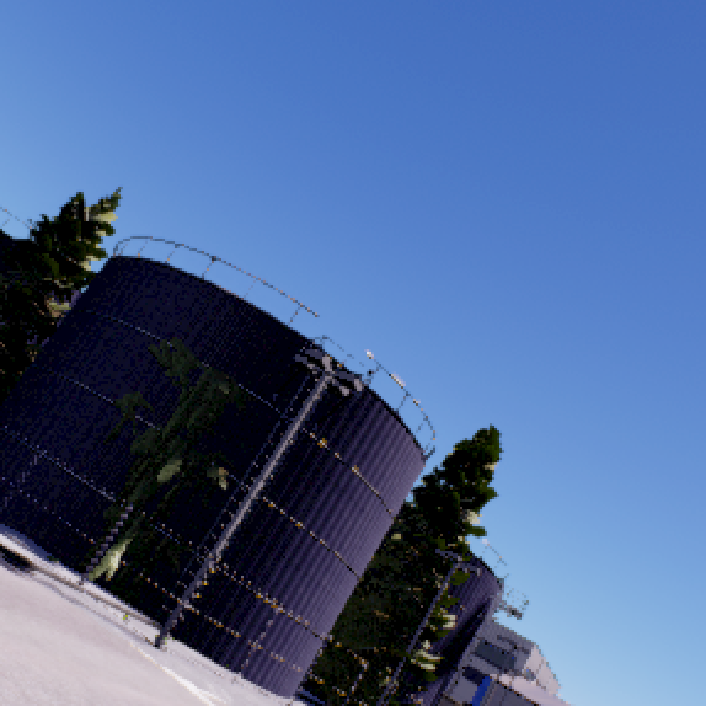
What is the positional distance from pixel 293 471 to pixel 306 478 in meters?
0.64

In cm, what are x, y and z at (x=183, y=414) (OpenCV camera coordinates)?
(-661, 240, 2921)

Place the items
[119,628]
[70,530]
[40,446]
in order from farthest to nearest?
[40,446] > [70,530] > [119,628]

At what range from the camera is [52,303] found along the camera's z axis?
4064 cm

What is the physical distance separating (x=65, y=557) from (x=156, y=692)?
1254 cm

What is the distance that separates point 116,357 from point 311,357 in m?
9.98

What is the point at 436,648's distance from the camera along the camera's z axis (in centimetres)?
4778

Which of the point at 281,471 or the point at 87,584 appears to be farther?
the point at 281,471

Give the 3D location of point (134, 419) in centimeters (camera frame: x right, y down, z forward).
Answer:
(-852, 260, 2913)

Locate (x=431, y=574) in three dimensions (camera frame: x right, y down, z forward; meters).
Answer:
(3.87, 11.91, 42.27)

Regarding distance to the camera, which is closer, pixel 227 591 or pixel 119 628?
pixel 119 628

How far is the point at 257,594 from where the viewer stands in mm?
29450

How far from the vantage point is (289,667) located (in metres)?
31.8

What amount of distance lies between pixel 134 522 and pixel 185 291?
9.54m

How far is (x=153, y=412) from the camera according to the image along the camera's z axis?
29.2 m

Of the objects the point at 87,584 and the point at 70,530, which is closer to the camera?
the point at 87,584

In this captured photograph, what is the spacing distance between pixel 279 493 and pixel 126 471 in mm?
5884

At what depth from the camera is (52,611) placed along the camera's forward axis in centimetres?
1773

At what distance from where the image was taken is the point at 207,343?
30.4 meters

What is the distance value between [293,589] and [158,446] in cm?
791

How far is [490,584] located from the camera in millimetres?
50972

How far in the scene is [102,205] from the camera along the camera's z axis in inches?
1577

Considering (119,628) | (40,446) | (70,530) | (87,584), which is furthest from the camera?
(40,446)
